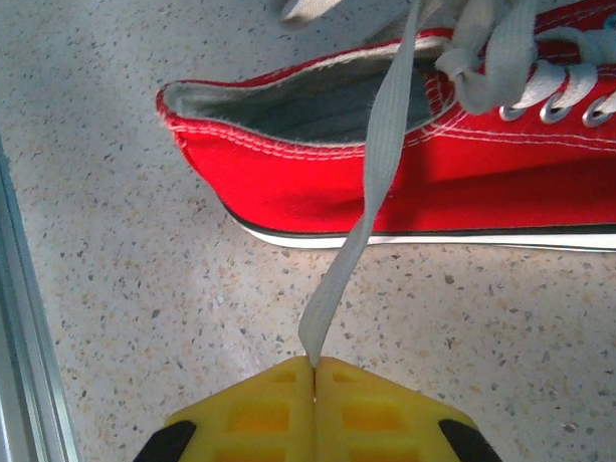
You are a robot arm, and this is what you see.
the surface at (342, 382) camera range (m) = 0.077
3D distance between the surface at (75, 145) and the surface at (86, 110) (m) = 0.023
nearer the camera, the surface at (75, 145) or the surface at (347, 390) = surface at (347, 390)
greater camera distance (the surface at (530, 256), the surface at (9, 181)) = surface at (9, 181)
the surface at (38, 72) observed depth (m) = 0.269
est. distance the surface at (9, 181) to the surface at (38, 72) (m) = 0.079
depth of the surface at (86, 110) (m) = 0.244
